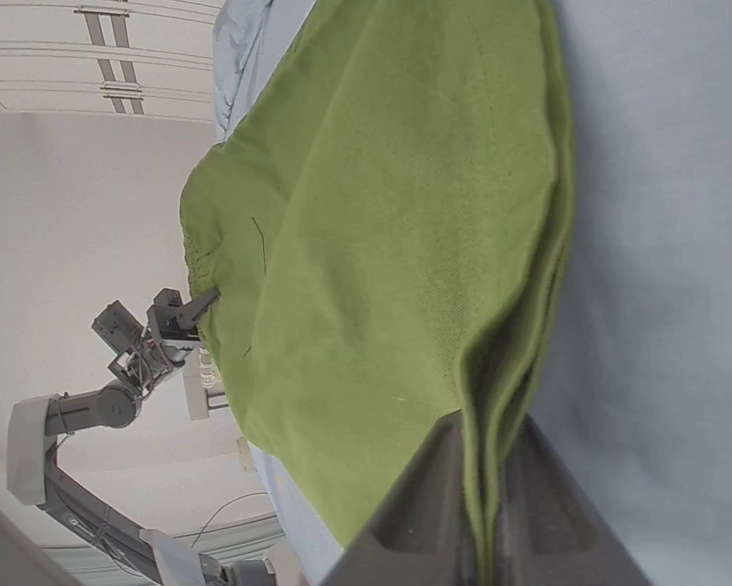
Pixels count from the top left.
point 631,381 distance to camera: 61 mm.
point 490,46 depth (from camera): 74 mm.
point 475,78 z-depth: 80 mm.
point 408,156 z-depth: 107 mm.
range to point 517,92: 70 mm.
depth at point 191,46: 1410 mm.
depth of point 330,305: 159 mm.
